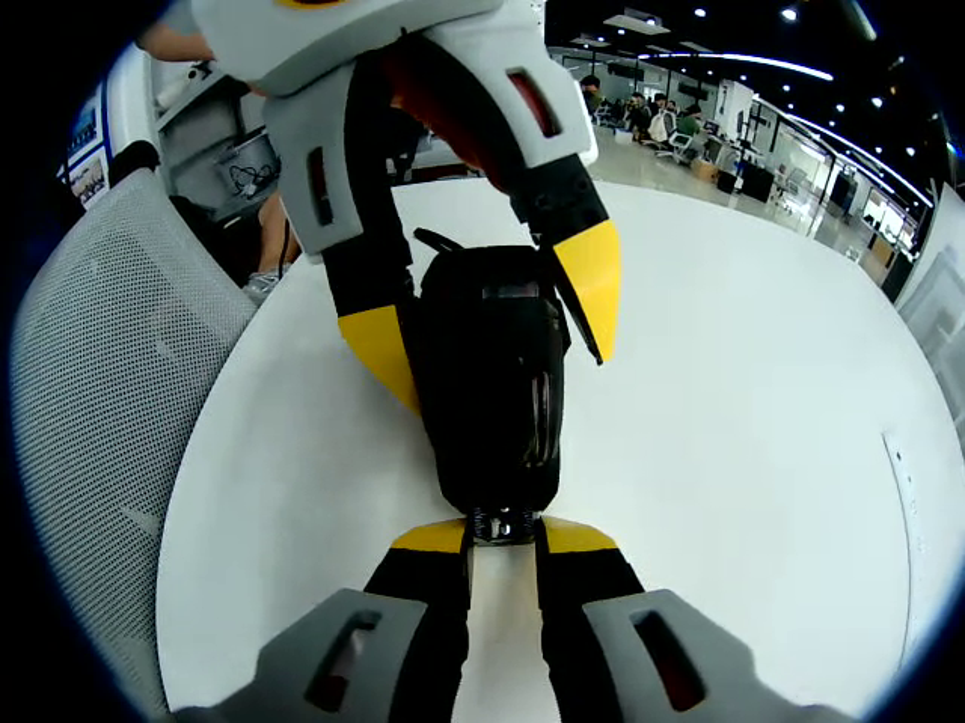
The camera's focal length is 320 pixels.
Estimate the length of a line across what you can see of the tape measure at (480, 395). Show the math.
Real span ≈ 4.7 cm
Opposite edges: (421, 409), (563, 378)
Apparent span = sqrt((563 - 421)^2 + (409 - 378)^2) = 145 px
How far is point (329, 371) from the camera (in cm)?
18.0
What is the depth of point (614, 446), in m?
0.14
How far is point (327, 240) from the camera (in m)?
0.08
